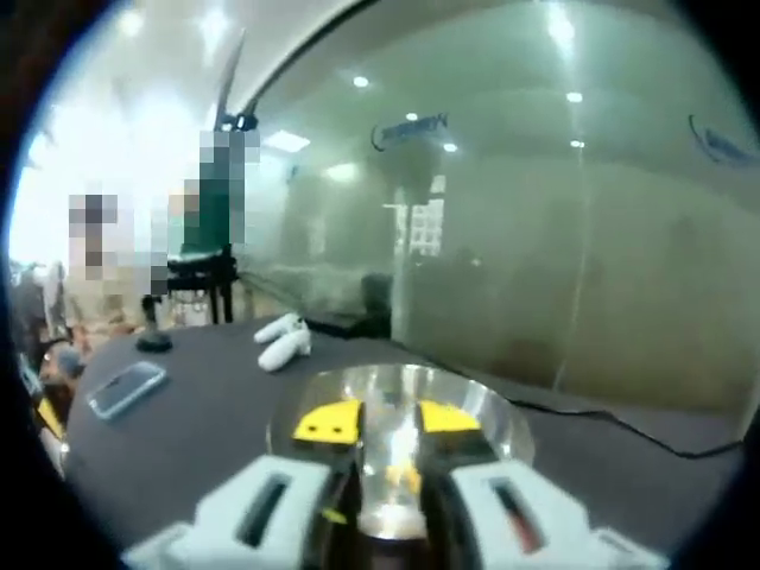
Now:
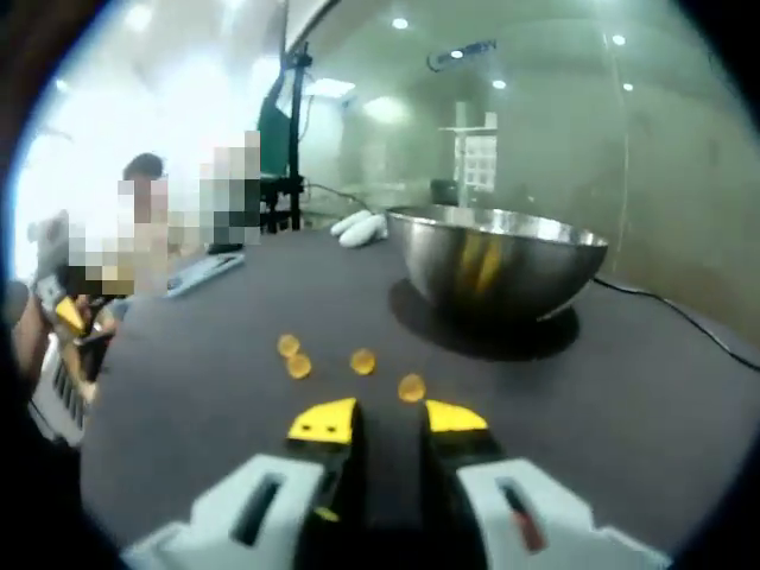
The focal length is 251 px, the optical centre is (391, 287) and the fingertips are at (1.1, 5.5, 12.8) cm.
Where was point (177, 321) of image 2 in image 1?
[116, 444]
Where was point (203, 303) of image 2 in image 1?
[136, 425]
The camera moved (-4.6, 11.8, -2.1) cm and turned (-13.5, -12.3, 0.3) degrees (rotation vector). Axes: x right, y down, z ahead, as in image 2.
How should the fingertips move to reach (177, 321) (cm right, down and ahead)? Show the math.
In image 1: (116, 444)
Lens distortion: too large to triangulate
Depth ~ 19.3 cm
Right of the camera ~ -22.8 cm
Down from the camera ~ 3.6 cm
Offset = (right, down, depth) - fingertips = (-22.8, 3.6, 19.3) - (1.1, 5.5, 12.8) = (-23.9, -1.9, 6.5) cm
Between the fingers? no
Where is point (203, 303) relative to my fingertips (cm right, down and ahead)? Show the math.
In image 1: (136, 425)
Lens distortion: too large to triangulate
Depth ~ 23.4 cm
Right of the camera ~ -22.1 cm
Down from the camera ~ 1.8 cm
Offset = (right, down, depth) - fingertips = (-22.1, 1.8, 23.4) - (1.1, 5.5, 12.8) = (-23.2, -3.7, 10.6) cm
Between the fingers? no
